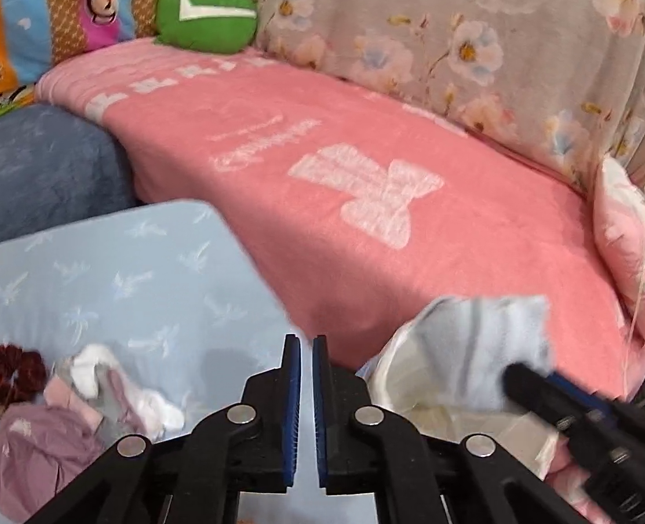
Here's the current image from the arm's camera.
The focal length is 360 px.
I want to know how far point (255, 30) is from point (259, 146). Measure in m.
0.766 m.
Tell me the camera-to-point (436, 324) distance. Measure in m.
0.156 m.
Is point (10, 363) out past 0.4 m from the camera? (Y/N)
N.
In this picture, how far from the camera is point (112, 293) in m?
0.359 m.
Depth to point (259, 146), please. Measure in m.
0.579 m.
